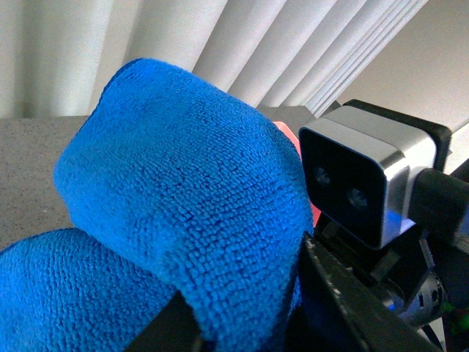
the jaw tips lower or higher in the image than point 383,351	higher
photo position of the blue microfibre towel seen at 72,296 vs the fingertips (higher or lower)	lower
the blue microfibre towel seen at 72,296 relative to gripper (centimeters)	left: 6.3, down: 1.2, back: 1.3
